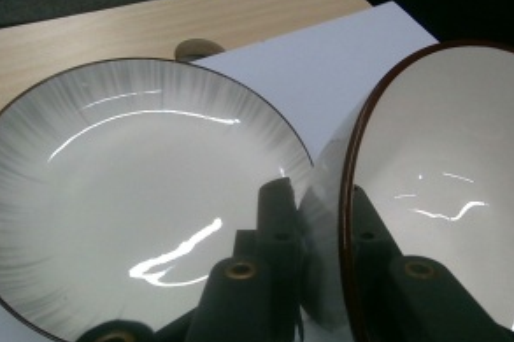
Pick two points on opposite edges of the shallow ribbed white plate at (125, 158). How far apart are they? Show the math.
Real size: about 17.3 cm
Edge pixels: (6, 308), (218, 76)
Size in the image = sqrt((218 - 6)^2 + (308 - 76)^2) = 314 px
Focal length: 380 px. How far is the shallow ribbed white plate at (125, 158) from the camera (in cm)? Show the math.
Depth = focal length * real size / size in the image = 380 * 17.3 / 314 = 20.9 cm
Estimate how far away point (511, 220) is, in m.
0.118
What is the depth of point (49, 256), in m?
0.188
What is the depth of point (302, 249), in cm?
8.1
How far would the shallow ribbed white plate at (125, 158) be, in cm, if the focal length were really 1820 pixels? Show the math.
Depth = focal length * real size / size in the image = 1820 * 17.3 / 314 = 100.3 cm
